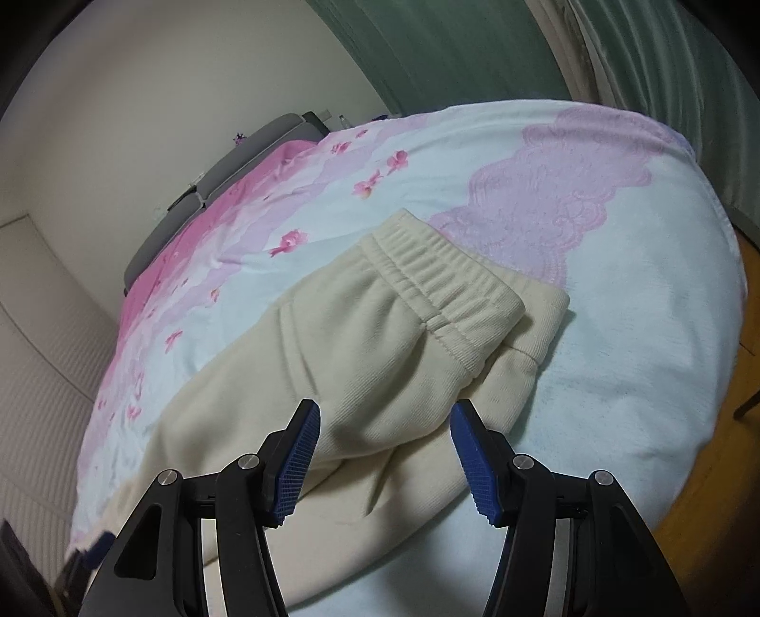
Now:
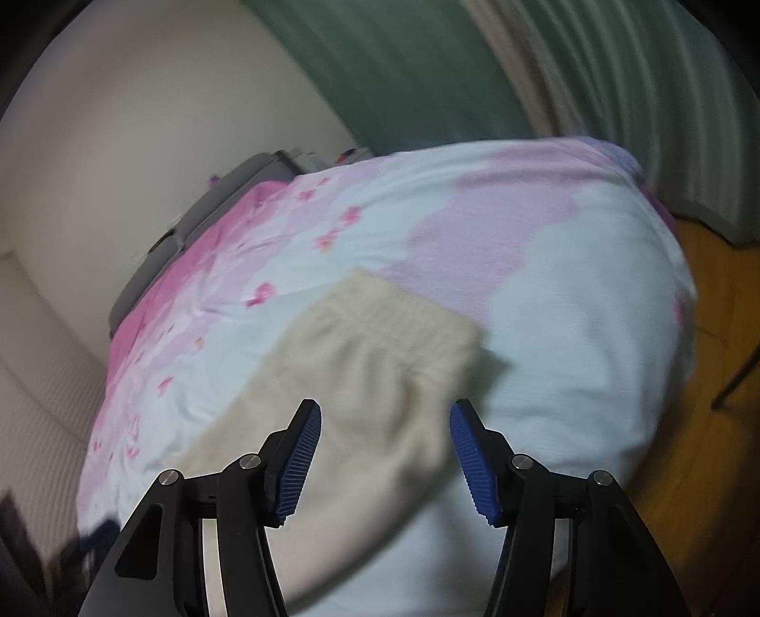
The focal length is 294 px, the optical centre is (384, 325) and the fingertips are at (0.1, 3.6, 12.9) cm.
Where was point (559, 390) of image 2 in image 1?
[648, 365]
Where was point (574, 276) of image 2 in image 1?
[657, 243]
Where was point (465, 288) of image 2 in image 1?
[540, 240]
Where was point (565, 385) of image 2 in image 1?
[654, 361]
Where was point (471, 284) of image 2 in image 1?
[544, 237]
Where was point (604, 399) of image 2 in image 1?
[687, 382]
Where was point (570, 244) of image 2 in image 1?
[650, 210]
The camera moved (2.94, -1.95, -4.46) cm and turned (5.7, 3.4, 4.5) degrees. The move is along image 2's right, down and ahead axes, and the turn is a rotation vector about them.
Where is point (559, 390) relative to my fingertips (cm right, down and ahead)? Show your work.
In image 1: (648, 365)
Lens distortion: too large to triangulate
Depth by eye ≈ 16.2 cm
Right of the camera ≈ 11.3 cm
Down from the camera ≈ 4.2 cm
From the fingertips = (right, down, depth) - fingertips = (11.3, 4.2, 16.2) - (0.1, 3.6, 12.9) = (11.2, 0.6, 3.3) cm
Would the fingertips close on that exact spot? no
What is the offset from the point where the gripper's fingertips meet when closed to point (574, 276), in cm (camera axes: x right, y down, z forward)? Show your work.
In image 1: (657, 243)
Lens distortion: too large to triangulate
Depth by eye ≈ 19.2 cm
Right of the camera ≈ 14.8 cm
Down from the camera ≈ -3.9 cm
From the fingertips = (right, down, depth) - fingertips = (14.8, -3.9, 19.2) - (0.1, 3.6, 12.9) = (14.7, -7.5, 6.3) cm
Would the fingertips close on that exact spot? no
